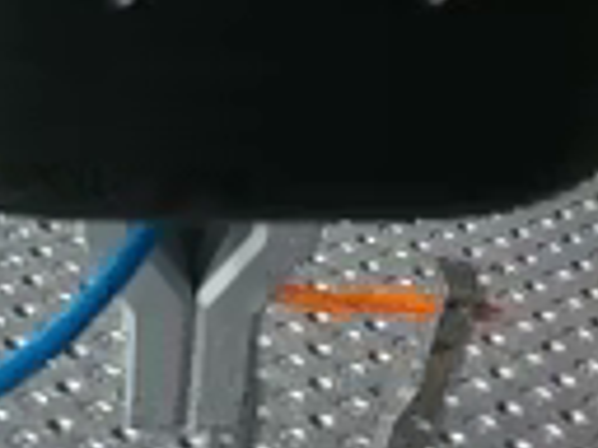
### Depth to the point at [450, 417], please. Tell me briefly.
45.9 cm or so.

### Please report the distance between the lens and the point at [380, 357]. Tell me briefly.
I'd say 48.5 cm.

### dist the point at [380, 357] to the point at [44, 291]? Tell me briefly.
Just about 11.6 cm.

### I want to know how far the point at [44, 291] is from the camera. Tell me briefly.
It's 48.4 cm away.

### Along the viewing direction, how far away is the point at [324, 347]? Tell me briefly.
I'd say 48.4 cm.

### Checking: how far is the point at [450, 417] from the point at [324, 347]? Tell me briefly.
Straight line: 5.0 cm.

